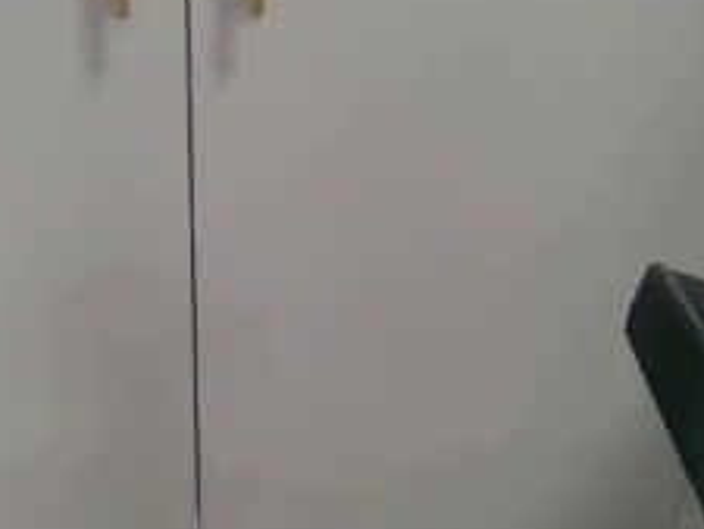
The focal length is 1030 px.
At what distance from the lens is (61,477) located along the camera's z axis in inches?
33.67

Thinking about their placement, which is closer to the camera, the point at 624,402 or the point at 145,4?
the point at 145,4

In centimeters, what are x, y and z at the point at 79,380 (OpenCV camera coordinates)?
(-22.3, 9.5, 80.3)

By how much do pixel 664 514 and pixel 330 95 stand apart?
1.689 feet

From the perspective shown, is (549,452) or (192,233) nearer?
(192,233)

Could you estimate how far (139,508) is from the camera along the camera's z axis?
2.908ft

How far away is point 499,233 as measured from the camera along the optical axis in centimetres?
77.7

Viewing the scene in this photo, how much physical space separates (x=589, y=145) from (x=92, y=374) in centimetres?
41.3

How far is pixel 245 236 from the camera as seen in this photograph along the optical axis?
753 millimetres

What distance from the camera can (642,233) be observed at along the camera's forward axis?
31.10 inches

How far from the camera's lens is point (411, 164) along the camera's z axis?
73.8 centimetres

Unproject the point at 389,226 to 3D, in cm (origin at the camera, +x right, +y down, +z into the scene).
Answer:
(2.5, -2.6, 76.3)

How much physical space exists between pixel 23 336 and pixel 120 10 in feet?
0.917

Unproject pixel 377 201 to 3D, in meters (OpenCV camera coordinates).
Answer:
(0.015, -0.044, 0.751)

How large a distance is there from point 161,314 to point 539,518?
1.325 ft

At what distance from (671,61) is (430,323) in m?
0.250

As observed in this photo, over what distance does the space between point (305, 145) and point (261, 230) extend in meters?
0.073

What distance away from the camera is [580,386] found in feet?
2.823

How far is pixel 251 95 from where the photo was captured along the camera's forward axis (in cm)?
69.7

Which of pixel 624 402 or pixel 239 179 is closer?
pixel 239 179

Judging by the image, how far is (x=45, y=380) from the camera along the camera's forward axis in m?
0.799
